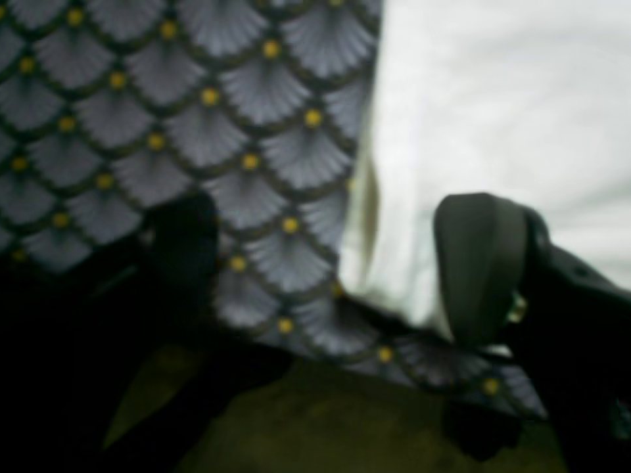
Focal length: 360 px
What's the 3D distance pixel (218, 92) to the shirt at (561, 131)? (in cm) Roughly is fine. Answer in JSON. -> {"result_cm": 12}
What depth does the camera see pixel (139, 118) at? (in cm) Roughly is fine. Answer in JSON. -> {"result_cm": 14}
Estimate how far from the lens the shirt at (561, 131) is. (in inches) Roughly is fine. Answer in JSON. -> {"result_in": 4}
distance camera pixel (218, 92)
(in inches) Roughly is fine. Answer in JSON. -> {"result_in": 5}
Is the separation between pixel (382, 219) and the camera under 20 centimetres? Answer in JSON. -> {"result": true}
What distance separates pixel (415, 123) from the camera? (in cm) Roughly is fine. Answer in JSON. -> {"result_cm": 12}
